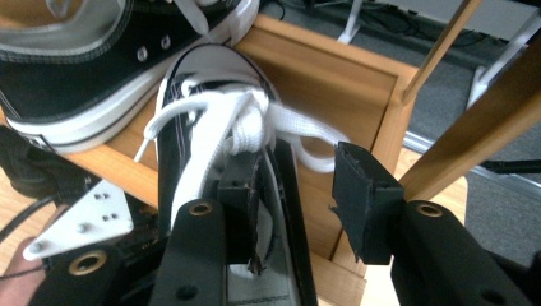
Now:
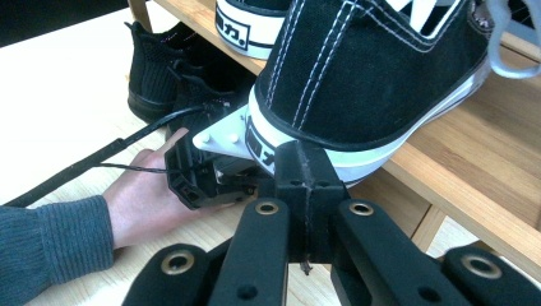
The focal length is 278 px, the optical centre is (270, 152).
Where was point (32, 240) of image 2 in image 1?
out of view
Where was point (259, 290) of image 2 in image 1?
on the gripper
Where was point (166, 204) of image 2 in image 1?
hidden
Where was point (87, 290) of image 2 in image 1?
out of view
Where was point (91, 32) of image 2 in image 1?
out of view
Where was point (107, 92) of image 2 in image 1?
out of view
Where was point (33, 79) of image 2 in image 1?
out of view
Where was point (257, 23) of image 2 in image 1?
[45, 131]
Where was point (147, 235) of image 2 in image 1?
out of view
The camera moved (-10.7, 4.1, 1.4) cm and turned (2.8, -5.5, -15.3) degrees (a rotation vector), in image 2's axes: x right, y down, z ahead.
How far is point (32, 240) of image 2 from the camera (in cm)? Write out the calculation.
Same point in image 1: out of view, so can't triangulate
Depth by eye ≈ 20.8 cm
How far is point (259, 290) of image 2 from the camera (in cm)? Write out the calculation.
Same point in image 1: it moves with the camera, so can't triangulate
Depth by eye ≈ 4.9 cm
